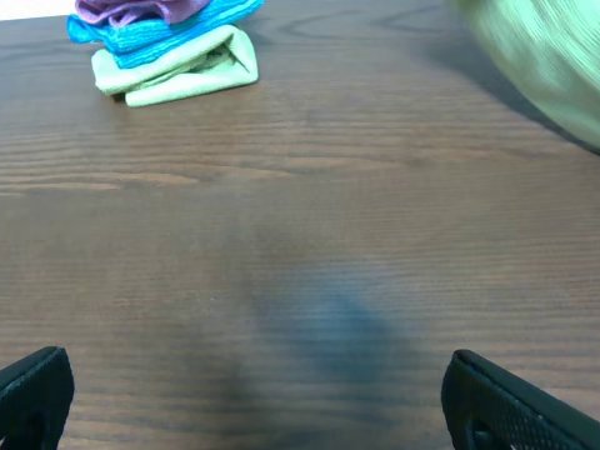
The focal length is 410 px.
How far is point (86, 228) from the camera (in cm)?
29.3
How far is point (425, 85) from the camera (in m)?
0.383
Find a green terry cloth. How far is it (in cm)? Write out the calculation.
Position in the image: (209, 66)
Opposite edges: (95, 82), (253, 52)
Span in pixels = sqrt((253 - 95)^2 + (82 - 52)^2) = 161 px
True span: about 15.0 cm
Distance = focal length * true span / span in pixels = 410 * 15.0 / 161 = 38.2 cm
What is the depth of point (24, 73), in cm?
45.2
